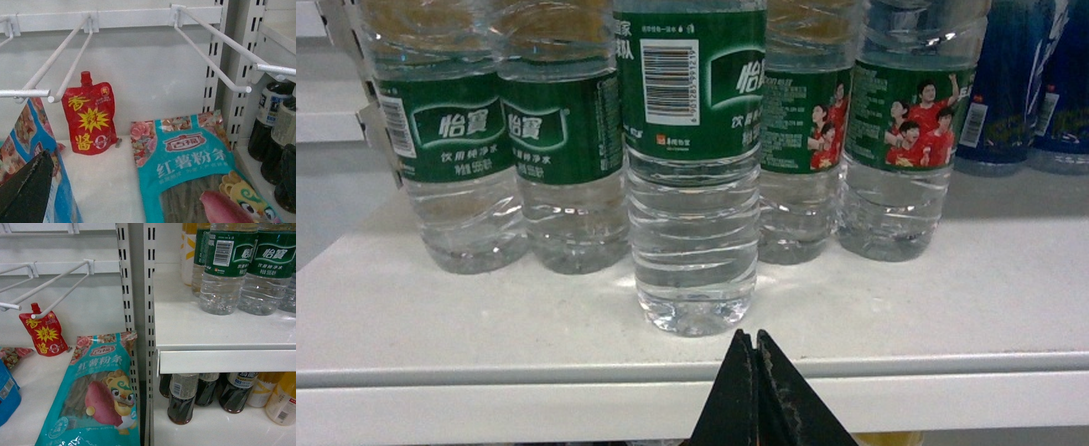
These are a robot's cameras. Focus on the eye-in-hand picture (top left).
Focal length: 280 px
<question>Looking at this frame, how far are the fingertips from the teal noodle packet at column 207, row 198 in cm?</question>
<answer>34.4</answer>
